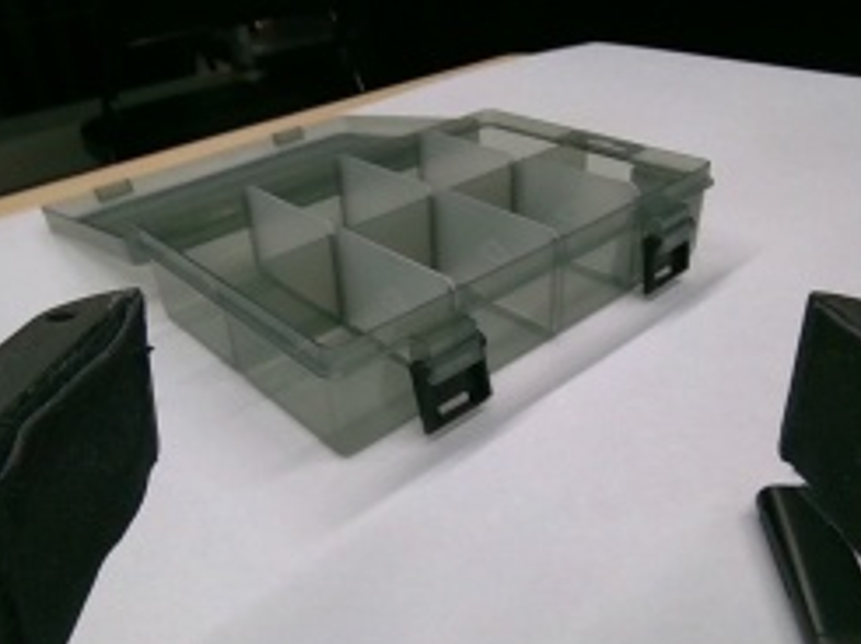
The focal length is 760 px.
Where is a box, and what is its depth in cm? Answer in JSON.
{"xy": [383, 250], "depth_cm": 25.4}
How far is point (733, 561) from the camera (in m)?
0.187
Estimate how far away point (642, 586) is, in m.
0.182
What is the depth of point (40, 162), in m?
1.478
